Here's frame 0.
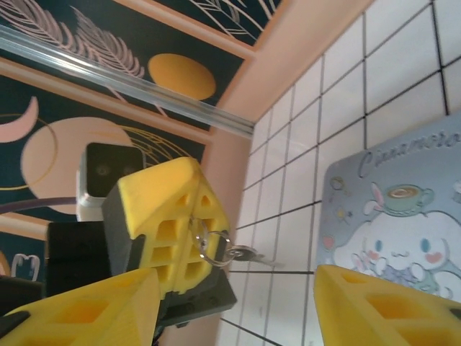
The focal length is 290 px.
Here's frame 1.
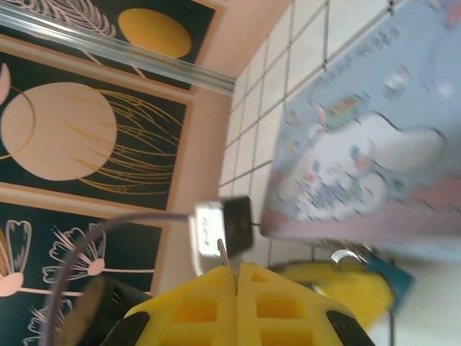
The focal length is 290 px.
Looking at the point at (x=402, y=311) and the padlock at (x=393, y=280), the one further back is the point at (x=402, y=311).
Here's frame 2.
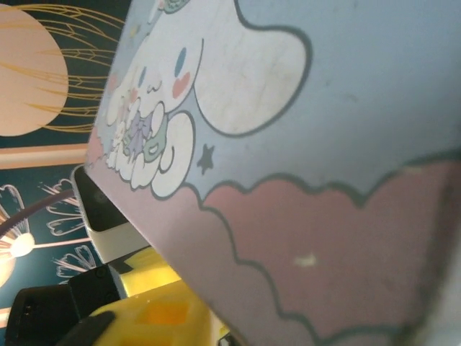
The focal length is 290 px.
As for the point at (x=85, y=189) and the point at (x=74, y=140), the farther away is the point at (x=74, y=140).
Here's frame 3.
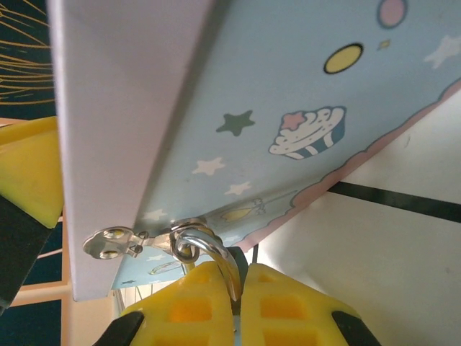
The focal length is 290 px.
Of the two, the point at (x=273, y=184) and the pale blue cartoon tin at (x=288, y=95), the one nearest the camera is the pale blue cartoon tin at (x=288, y=95).
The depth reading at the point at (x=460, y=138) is 6.0 centimetres.
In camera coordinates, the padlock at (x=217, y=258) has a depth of 8.3 centimetres.
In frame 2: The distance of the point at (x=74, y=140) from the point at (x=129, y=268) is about 58.9 centimetres.
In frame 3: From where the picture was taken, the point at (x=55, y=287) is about 62.4 centimetres away.
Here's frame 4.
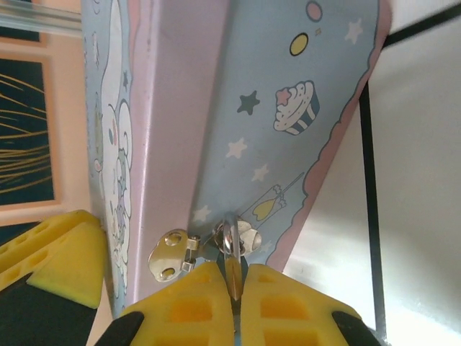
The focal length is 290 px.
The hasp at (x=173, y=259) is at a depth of 9.6 centimetres.
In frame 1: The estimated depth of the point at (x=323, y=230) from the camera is 16.3 centimetres.
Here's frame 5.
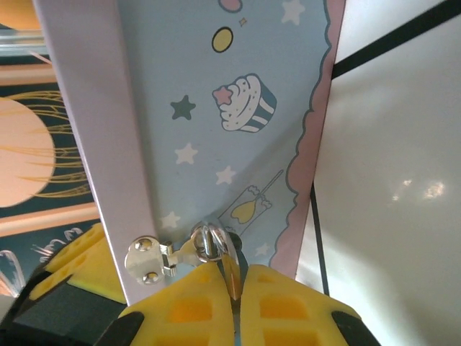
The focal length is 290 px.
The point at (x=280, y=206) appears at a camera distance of 10.7 centimetres.
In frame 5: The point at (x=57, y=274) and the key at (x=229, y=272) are 14.6 centimetres apart.
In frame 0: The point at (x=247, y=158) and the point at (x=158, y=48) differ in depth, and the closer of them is the point at (x=158, y=48).
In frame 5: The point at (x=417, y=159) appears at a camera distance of 6.4 centimetres.
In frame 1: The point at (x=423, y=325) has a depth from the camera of 18.1 centimetres.
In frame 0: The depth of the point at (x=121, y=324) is 6.5 centimetres.
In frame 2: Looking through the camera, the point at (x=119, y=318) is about 6.1 centimetres away.
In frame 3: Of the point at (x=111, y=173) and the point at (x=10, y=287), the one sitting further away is the point at (x=10, y=287).
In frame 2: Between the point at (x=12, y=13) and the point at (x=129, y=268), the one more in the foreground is the point at (x=129, y=268).
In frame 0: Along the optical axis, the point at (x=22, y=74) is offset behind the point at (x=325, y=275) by 61.6 centimetres.
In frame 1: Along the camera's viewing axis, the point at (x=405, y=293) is 15.2 centimetres out.
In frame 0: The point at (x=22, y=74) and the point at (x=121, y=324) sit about 85.0 centimetres from each other.
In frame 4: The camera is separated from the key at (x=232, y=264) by 8.5 centimetres.
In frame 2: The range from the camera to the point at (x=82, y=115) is 61.9 centimetres.
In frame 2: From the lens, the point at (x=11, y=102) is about 58.0 centimetres away.
